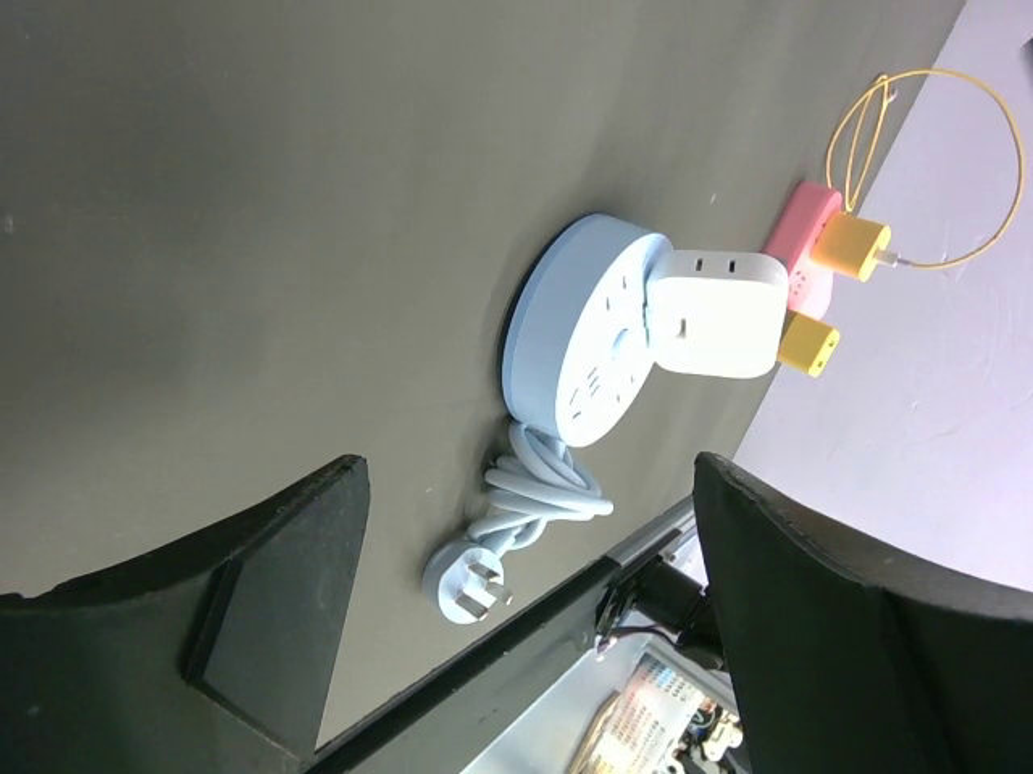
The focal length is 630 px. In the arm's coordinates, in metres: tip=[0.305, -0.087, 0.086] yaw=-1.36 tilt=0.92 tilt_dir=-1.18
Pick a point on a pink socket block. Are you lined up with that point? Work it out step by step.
Pink socket block: at (812, 202)
Where the gripper would land if it went straight down: (329, 352)
Offset right in the image ≈ 0.426 m
Offset up in the image ≈ -0.108 m (measured in the arm's xy plane; from this camera angle, the point appears above the landing spot)
Image right, in the arm's axes = (cos(yaw), sin(yaw)) = (cos(-1.36), sin(-1.36)) = (0.209, -0.978)
Image up, in the arm's axes = (-sin(yaw), cos(yaw)) = (0.978, 0.209)
Move = offset right × image right + offset up × image up = 0.426 × (0.209, -0.978) + (-0.108) × (0.978, 0.209) = (-0.017, -0.439) m
Target = tip + move = (0.305, -0.087) + (-0.017, -0.439) = (0.288, -0.526) m
Length of the move = √((-0.017)² + (-0.439)²) = 0.439 m
Lined up (within 0.02 m)? 0.439 ≥ 0.02, so no
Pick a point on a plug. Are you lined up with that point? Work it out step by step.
Plug: at (464, 576)
Where the gripper would land if it went straight down: (329, 352)
Offset right in the image ≈ 0.028 m
Offset up in the image ≈ -0.145 m
Image right, in the arm's axes = (cos(yaw), sin(yaw)) = (cos(-1.36), sin(-1.36)) = (0.209, -0.978)
Image up, in the arm's axes = (-sin(yaw), cos(yaw)) = (0.978, 0.209)
Move = offset right × image right + offset up × image up = 0.028 × (0.209, -0.978) + (-0.145) × (0.978, 0.209) = (-0.136, -0.058) m
Target = tip + move = (0.305, -0.087) + (-0.136, -0.058) = (0.169, -0.145) m
Length of the move = √((-0.136)² + (-0.058)²) = 0.148 m
Lined up (within 0.02 m)? 0.148 ≥ 0.02, so no
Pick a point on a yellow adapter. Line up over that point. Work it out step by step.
Yellow adapter: at (809, 339)
Where the gripper would land if it went straight down: (329, 352)
Offset right in the image ≈ 0.369 m
Offset up in the image ≈ -0.191 m (measured in the arm's xy plane; from this camera angle, the point appears above the landing spot)
Image right, in the arm's axes = (cos(yaw), sin(yaw)) = (cos(-1.36), sin(-1.36)) = (0.209, -0.978)
Image up, in the arm's axes = (-sin(yaw), cos(yaw)) = (0.978, 0.209)
Move = offset right × image right + offset up × image up = 0.369 × (0.209, -0.978) + (-0.191) × (0.978, 0.209) = (-0.110, -0.401) m
Target = tip + move = (0.305, -0.087) + (-0.110, -0.401) = (0.195, -0.488) m
Length of the move = √((-0.110)² + (-0.401)²) = 0.416 m
Lined up before moving (within 0.02 m)? 0.416 ≥ 0.02, so no
